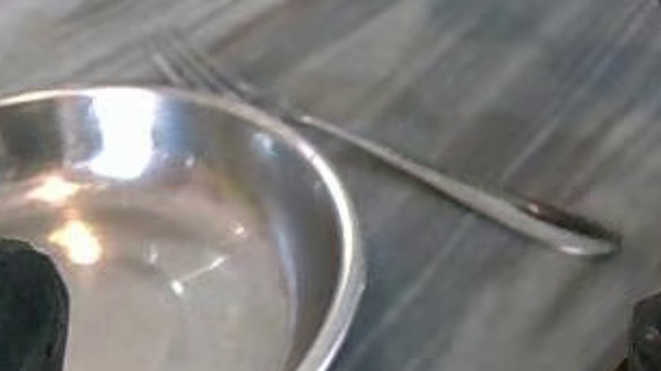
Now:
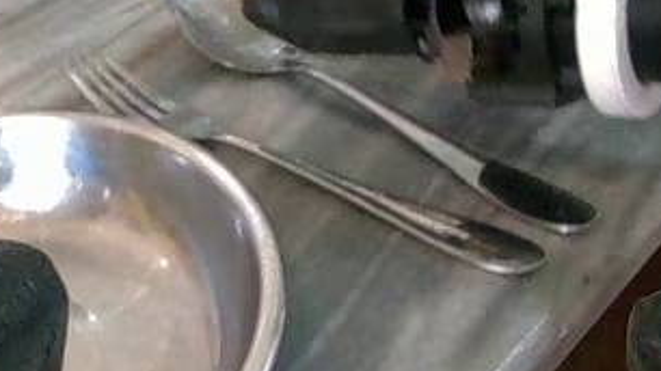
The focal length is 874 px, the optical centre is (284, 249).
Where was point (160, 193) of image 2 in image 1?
[241, 165]
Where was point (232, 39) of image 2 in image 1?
[308, 31]
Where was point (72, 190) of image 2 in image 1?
[156, 160]
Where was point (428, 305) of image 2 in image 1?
[503, 282]
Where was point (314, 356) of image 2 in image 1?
[388, 326]
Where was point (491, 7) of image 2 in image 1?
moved
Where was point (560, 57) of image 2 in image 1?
moved
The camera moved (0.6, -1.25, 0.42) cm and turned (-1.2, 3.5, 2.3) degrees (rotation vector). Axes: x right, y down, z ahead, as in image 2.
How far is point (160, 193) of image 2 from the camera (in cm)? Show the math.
In image 1: (241, 165)
Lens distortion: small
Corrected for the turn = (241, 165) rotated by (1.2, -3.5, -2.3) degrees = (183, 149)
Disparity in y = 149 - 193 = -44 px
Pixels from centre = 149 - 249 = -100 px
Depth = (focal length * move down - pixels from centre * move ahead) / disparity = (874 * (-1.25) - (-100) * 0.42) / (-44) = (-1092.5 - (-42)) / (-44) = -1050.5 / (-44) = 23.9 cm
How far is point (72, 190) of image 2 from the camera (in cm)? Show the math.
In image 1: (156, 160)
Lens distortion: small
Corrected for the turn = (156, 160) rotated by (1.2, -3.5, -2.3) degrees = (97, 147)
Disparity in y = 147 - 190 = -43 px
Pixels from centre = 147 - 249 = -102 px
Depth = (focal length * move down - pixels from centre * move ahead) / disparity = (874 * (-1.25) - (-102) * 0.42) / (-43) = (-1092.5 - (-42.84)) / (-43) = -1049.66 / (-43) = 24.4 cm
